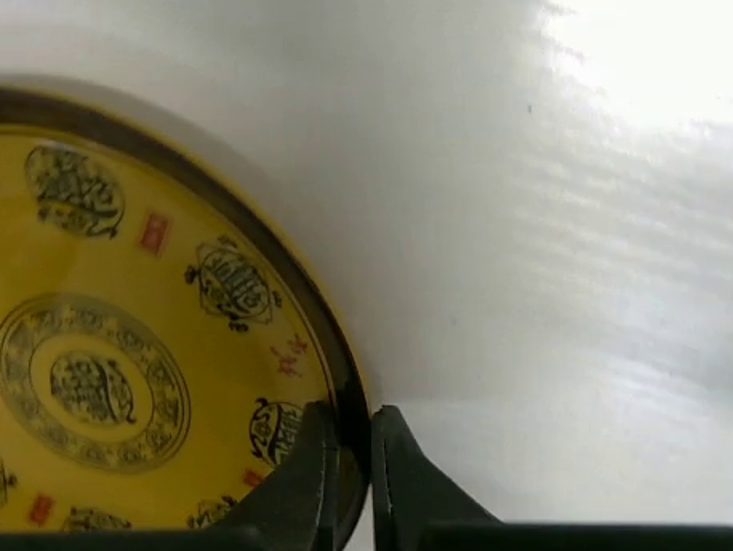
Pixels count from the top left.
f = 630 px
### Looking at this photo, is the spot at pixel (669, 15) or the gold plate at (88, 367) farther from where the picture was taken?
the gold plate at (88, 367)

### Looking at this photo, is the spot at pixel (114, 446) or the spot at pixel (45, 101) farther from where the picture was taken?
the spot at pixel (114, 446)

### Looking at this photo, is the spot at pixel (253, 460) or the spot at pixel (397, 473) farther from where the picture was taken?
the spot at pixel (253, 460)

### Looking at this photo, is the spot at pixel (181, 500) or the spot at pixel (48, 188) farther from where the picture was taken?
the spot at pixel (181, 500)

